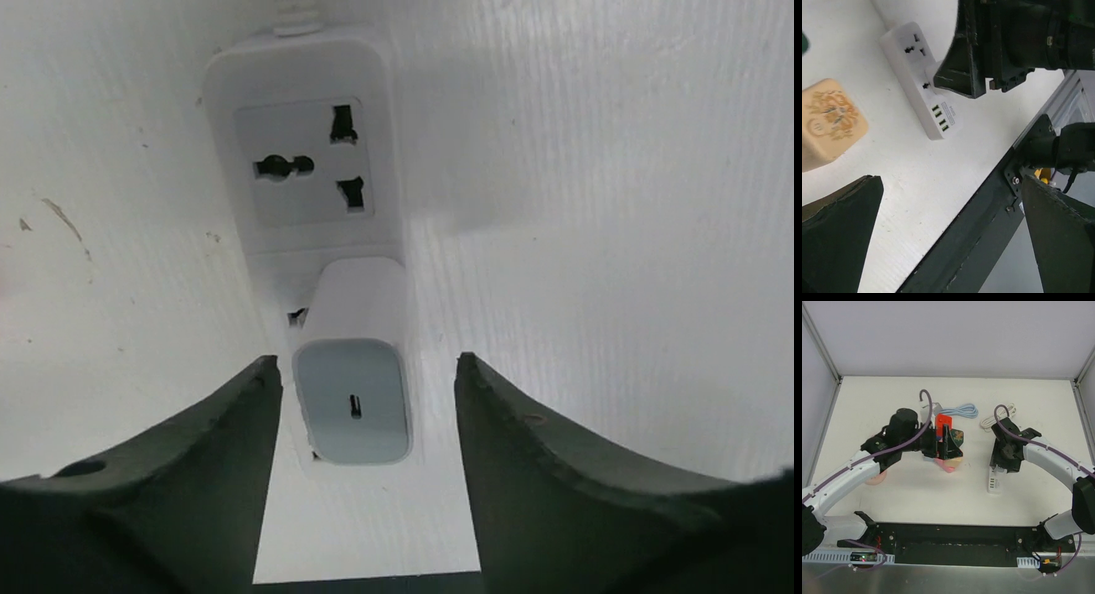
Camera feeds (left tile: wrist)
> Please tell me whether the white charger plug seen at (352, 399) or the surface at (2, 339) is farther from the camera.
The surface at (2, 339)
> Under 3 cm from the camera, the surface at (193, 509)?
No
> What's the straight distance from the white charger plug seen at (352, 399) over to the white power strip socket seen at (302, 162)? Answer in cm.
6.6 cm
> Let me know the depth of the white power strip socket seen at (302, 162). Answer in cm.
14.8 cm
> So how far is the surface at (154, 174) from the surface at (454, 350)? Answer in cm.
12.7 cm
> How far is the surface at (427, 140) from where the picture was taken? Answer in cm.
16.9 cm
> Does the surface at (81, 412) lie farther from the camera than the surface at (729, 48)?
Yes
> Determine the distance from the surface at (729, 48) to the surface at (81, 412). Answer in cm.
27.9 cm
